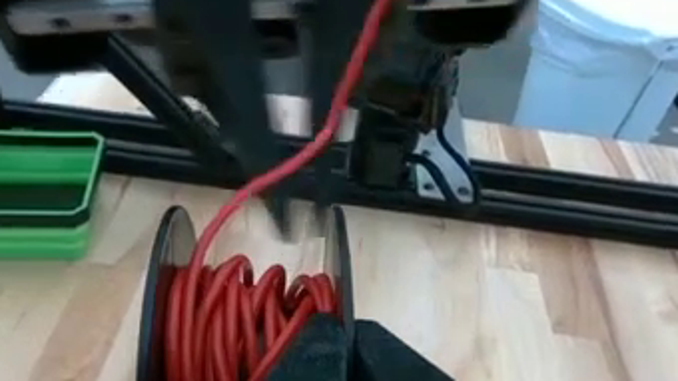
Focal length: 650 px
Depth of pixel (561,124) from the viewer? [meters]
1.715 m.
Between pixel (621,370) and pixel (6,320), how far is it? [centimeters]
42.8 cm.
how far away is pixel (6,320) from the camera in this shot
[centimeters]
41.8 cm.
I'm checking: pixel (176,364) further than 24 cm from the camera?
No.
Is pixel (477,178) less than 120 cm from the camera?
Yes.
